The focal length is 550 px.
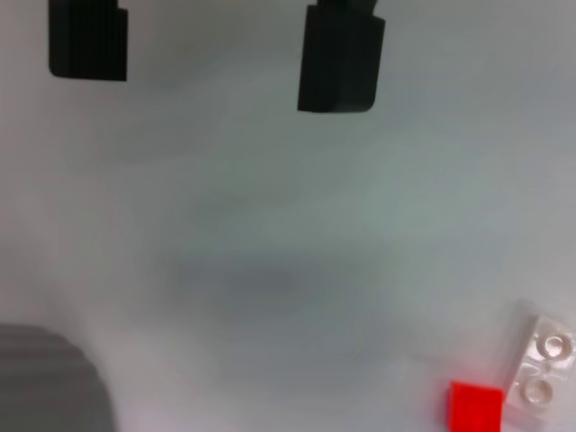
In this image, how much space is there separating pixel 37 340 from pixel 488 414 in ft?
0.546

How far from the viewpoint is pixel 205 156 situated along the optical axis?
21.8cm

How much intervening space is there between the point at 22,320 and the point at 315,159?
13.1 centimetres

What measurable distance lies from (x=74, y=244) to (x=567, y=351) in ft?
0.598

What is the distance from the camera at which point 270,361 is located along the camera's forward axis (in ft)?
0.658

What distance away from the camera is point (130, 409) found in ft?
0.674

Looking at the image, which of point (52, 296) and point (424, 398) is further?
point (52, 296)

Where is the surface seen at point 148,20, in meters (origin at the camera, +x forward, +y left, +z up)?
(0.232, 0.056, 0.084)

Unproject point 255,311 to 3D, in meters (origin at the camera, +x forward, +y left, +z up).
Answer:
(0.204, 0.010, -0.035)

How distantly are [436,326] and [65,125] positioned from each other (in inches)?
6.59

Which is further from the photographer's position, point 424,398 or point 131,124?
point 131,124

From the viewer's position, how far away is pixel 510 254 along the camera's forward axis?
0.633 feet

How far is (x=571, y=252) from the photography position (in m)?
0.190

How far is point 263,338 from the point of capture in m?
0.202

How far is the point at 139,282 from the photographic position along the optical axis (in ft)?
0.701

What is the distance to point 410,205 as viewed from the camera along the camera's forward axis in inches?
7.93

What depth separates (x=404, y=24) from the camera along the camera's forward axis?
0.698 ft

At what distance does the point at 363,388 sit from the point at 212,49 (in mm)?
144

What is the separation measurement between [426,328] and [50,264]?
0.482 feet

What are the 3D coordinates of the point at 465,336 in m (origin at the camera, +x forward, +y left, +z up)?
(0.191, -0.064, -0.040)
